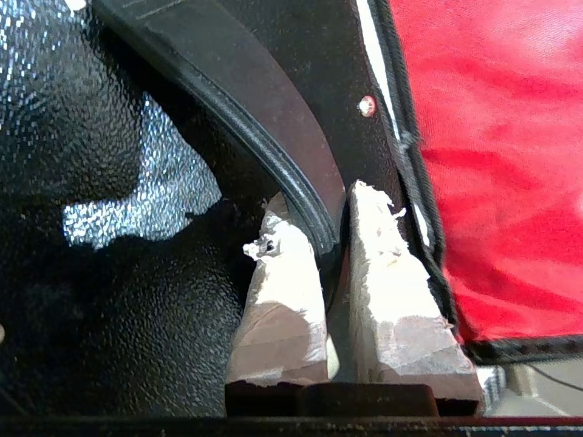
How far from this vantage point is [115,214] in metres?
0.108

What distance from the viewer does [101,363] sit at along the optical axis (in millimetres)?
111

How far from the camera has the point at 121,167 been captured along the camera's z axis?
0.109m

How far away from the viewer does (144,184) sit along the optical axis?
113 mm

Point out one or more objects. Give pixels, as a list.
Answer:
- black case (25, 120)
